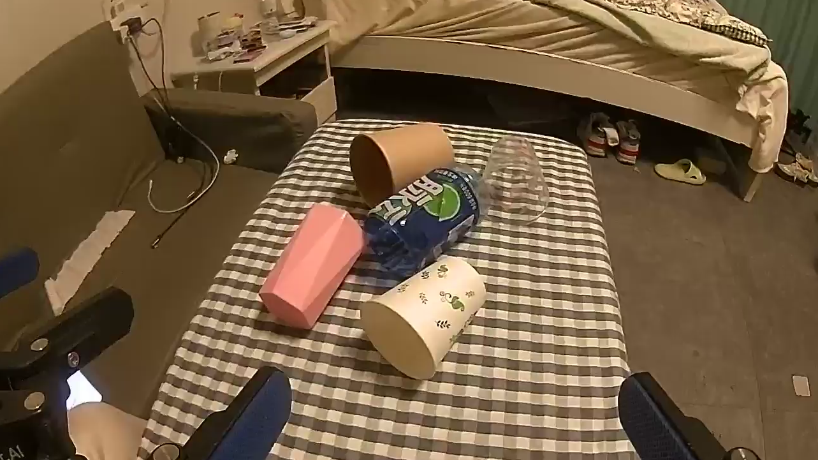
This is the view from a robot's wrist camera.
the pink faceted cup at <314, 274> how wide
I need it in mm. Leave out the unit.
Answer:
55
What's the as-the-crow-flies distance from the blue labelled bottle at <429, 222> to the brown paper cup at <397, 161>? I need it in mm. Leave out the unit.
Answer:
79
